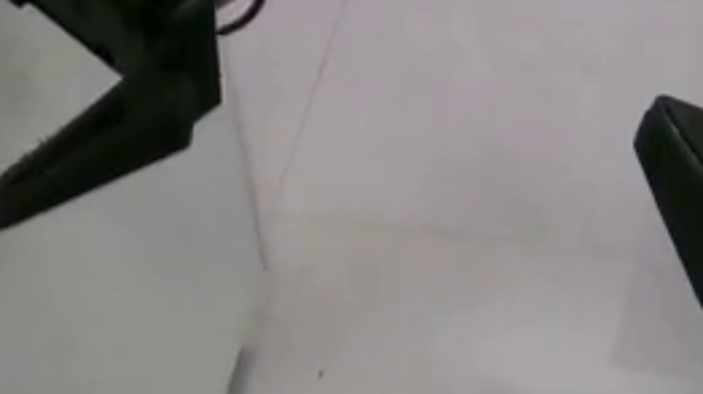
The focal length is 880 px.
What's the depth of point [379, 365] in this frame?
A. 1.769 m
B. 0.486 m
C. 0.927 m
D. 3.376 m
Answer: C
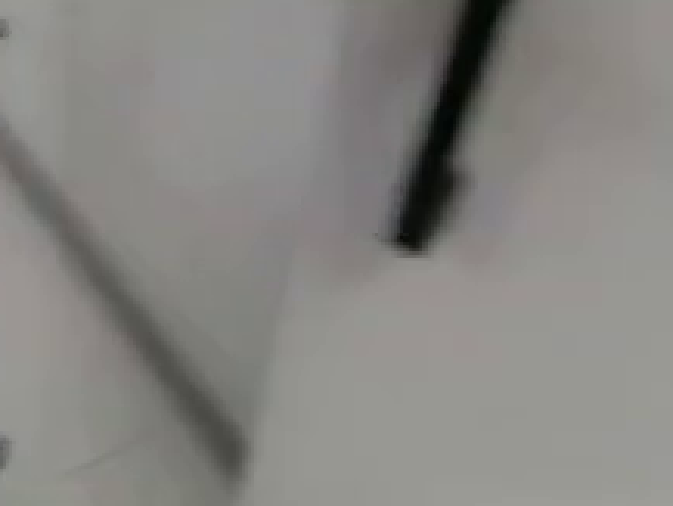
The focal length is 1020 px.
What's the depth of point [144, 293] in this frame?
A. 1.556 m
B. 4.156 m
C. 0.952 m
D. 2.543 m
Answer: C
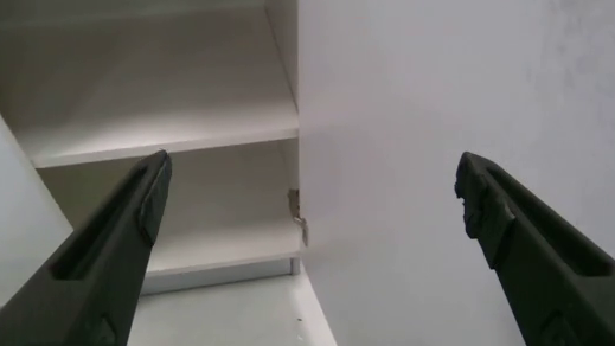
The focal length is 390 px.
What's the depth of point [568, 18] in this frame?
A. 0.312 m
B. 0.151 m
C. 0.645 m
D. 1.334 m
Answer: B
